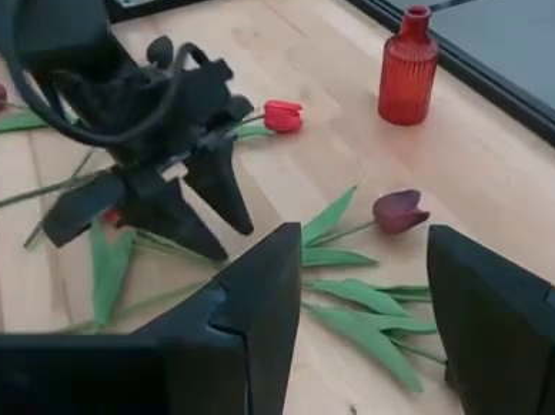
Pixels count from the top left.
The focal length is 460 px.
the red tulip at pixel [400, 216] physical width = 38 millimetres
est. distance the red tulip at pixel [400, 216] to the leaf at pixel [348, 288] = 75 millimetres
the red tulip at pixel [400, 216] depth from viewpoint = 395 millimetres
